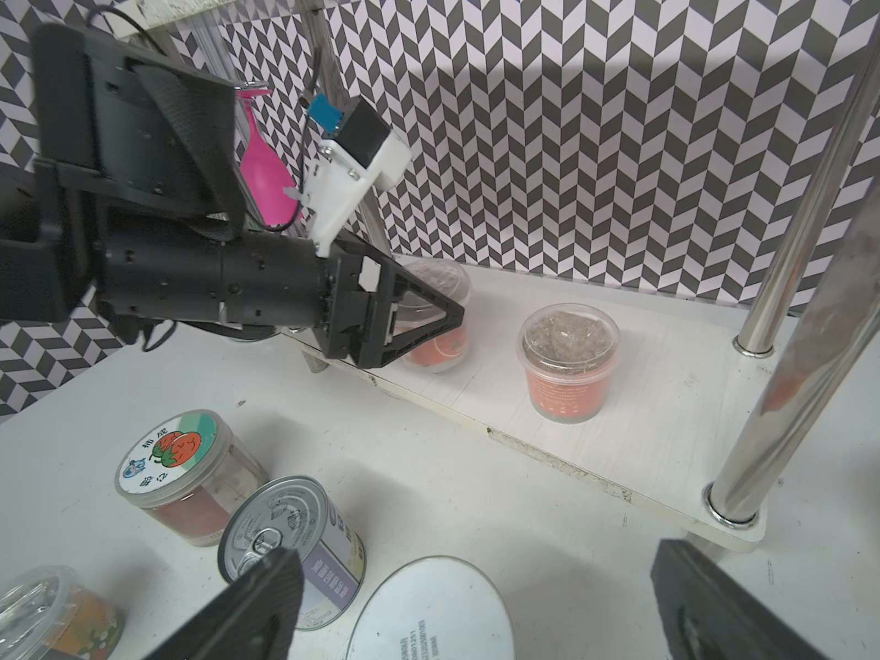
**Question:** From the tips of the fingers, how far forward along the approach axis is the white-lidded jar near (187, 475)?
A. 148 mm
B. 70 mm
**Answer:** A. 148 mm

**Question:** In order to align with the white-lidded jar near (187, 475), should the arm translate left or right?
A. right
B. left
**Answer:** B. left

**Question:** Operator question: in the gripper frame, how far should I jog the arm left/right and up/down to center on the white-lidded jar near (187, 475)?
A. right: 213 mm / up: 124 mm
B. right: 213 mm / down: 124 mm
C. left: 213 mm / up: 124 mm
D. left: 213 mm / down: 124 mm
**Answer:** D. left: 213 mm / down: 124 mm

